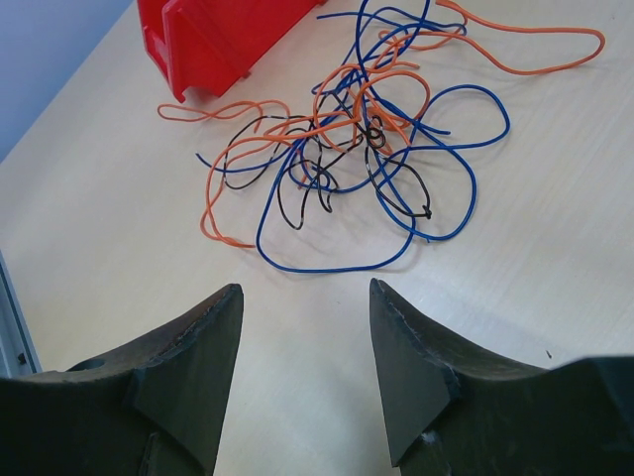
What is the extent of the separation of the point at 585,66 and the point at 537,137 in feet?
0.15

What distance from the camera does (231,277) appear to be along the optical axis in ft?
0.81

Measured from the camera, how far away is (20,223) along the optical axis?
0.43 m

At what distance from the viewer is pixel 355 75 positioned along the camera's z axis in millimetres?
256

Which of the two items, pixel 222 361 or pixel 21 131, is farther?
pixel 21 131

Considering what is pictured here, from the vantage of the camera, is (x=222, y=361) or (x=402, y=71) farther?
(x=402, y=71)

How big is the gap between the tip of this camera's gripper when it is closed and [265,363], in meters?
0.08

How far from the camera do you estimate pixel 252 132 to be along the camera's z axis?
0.980 ft

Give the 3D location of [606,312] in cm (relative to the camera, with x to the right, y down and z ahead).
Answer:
(10.9, 2.7, 14.7)

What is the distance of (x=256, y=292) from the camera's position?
232 mm

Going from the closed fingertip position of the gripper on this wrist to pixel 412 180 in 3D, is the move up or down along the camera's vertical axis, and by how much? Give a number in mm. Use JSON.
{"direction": "up", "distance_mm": 52}

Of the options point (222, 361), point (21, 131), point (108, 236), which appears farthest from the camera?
point (21, 131)

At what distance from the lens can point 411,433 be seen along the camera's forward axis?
0.08m

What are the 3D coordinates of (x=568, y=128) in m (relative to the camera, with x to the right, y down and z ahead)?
(0.118, -0.053, 0.183)

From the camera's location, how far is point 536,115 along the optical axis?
0.19 m

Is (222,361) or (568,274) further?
(568,274)

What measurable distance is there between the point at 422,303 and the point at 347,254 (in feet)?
0.16

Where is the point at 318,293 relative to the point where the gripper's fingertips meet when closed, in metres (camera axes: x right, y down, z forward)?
(0.005, 0.009, 0.062)

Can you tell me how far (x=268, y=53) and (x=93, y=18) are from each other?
16.69 inches

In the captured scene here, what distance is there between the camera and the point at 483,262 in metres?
0.18

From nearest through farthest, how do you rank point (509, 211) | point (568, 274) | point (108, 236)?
point (568, 274) < point (509, 211) < point (108, 236)

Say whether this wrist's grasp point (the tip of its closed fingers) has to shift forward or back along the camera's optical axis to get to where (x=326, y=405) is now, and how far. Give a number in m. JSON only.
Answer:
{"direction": "forward", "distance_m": 0.034}

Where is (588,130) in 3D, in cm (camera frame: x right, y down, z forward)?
(12.4, -5.1, 17.8)

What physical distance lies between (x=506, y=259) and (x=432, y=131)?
0.280 ft

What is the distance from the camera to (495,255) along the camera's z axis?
175mm

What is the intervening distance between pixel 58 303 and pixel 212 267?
0.555 ft

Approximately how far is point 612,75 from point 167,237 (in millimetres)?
286
